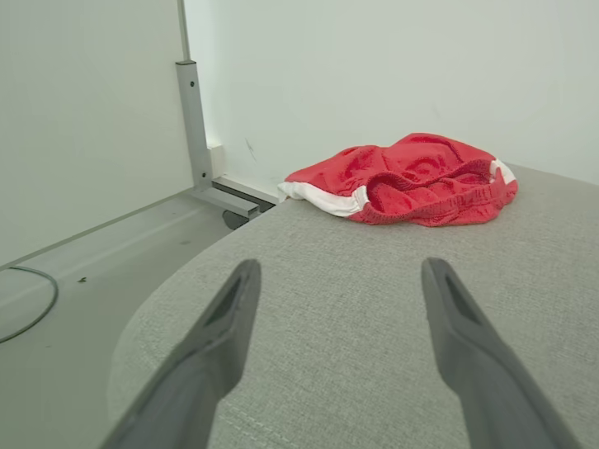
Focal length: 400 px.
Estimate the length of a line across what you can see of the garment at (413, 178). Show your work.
Real size ≈ 25.0 cm
Edge pixels: (289, 174), (517, 183)
Size in the image = √((517 - 289)² + (183 - 174)²) = 228 px
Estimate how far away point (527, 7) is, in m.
0.60
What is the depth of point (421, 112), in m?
0.74
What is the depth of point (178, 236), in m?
0.98
